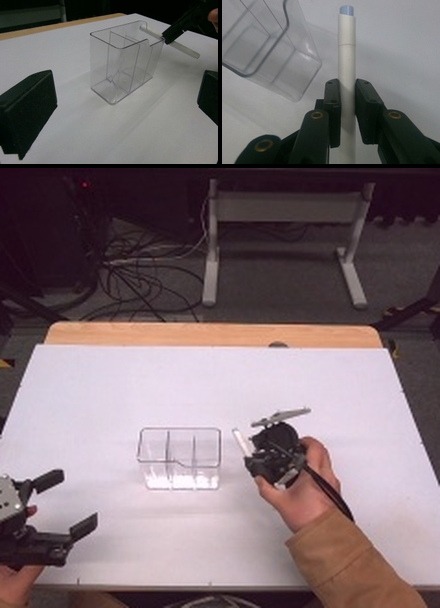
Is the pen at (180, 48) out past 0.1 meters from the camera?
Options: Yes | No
Yes
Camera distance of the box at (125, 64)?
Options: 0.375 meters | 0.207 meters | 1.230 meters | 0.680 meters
0.207 meters
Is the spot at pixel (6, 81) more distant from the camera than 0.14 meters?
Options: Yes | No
Yes
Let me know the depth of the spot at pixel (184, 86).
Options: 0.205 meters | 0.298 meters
0.298 meters
